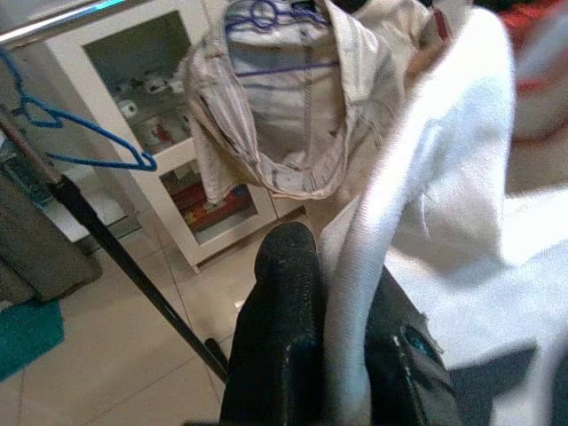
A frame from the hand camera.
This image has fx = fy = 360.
<question>Can you tell how far the spot at (349, 82) is from the camera? Answer in a sentence.</question>
<answer>I'd estimate 50.4 centimetres.</answer>
<question>Which one's nearer, the spot at (366, 52) or the spot at (139, 273)? Tell me briefly.</question>
<answer>Should be the spot at (366, 52).</answer>
<question>Hey, which is nearer the camera, the spot at (176, 157) or the pale garments at (293, 114)? Tell me briefly.</question>
<answer>The pale garments at (293, 114), it seems.</answer>
<question>is the spot at (412, 59) closer than 100 centimetres to the camera
(yes/no)</question>
<answer>Yes.</answer>
